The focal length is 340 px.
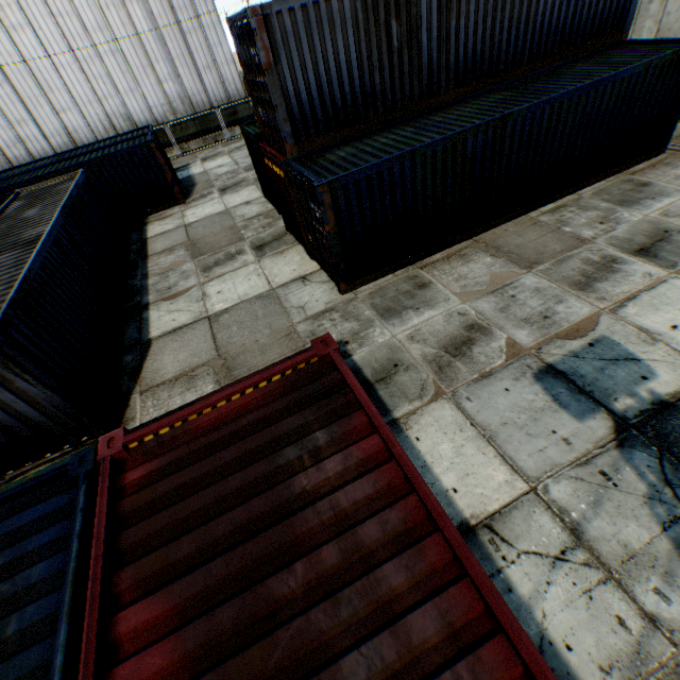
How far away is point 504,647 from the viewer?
1.92 metres

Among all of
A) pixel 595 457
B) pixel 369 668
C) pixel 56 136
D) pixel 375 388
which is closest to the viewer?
pixel 369 668

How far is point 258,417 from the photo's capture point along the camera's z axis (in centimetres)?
340

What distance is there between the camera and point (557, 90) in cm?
916

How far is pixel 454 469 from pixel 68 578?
4904mm

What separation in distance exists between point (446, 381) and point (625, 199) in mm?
8712

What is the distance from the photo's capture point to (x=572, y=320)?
7219 mm

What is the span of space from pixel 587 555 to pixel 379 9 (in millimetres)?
11553

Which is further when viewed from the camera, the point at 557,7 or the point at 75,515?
the point at 557,7

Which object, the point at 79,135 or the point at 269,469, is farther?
the point at 79,135

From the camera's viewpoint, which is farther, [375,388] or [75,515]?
[375,388]

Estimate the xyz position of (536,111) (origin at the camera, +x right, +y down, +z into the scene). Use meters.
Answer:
(4.94, -5.77, 8.57)

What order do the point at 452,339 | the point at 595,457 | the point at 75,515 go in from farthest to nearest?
the point at 452,339, the point at 595,457, the point at 75,515

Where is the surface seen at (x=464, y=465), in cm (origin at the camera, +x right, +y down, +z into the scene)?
(203, 205, 552)

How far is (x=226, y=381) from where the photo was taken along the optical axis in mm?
7934

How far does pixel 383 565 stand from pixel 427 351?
5494 mm

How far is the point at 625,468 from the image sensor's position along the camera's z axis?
16.6 feet

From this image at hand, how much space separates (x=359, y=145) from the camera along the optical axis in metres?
9.19

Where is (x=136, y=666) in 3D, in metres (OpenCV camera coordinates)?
(-1.31, 2.10, 2.18)

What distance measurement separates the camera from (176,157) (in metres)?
25.1

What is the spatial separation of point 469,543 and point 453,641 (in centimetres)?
318

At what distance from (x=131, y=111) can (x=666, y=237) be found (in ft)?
104

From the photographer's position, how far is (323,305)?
9273 mm
